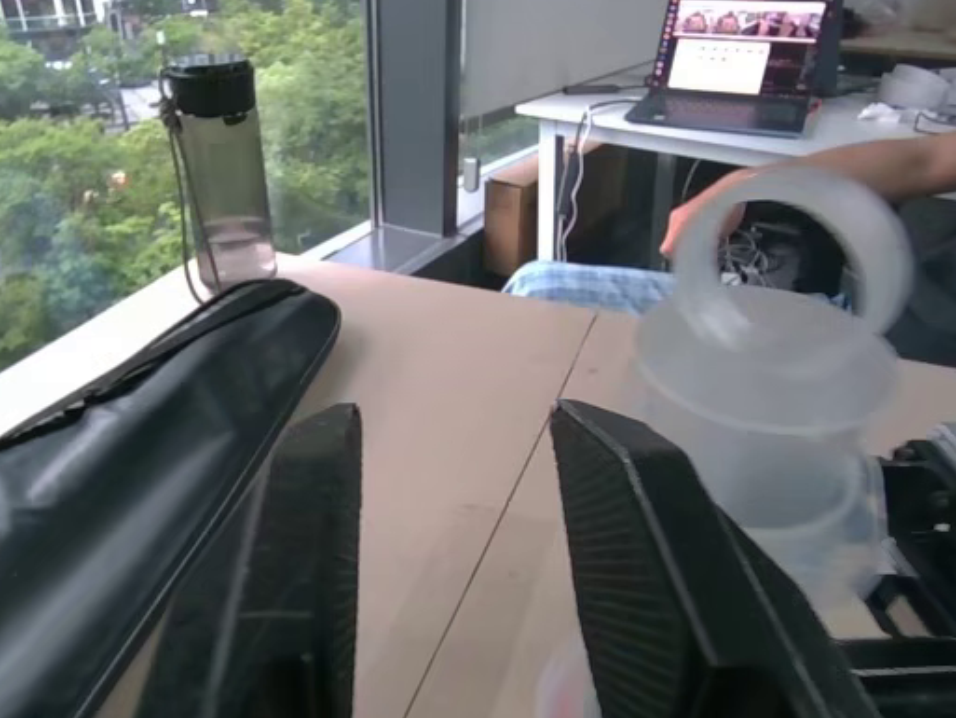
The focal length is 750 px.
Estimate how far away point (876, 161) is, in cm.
89.2
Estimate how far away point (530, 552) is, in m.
0.374
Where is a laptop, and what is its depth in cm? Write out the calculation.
Location: (735, 64)
Opposite edges: (659, 53), (816, 68)
Size in the image = sqrt((816 - 659)^2 + (68 - 53)^2) = 158 px
True size: about 24.9 cm
Depth = focal length * true size / size in the image = 750 * 24.9 / 158 = 118.2 cm
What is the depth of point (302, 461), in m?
0.077
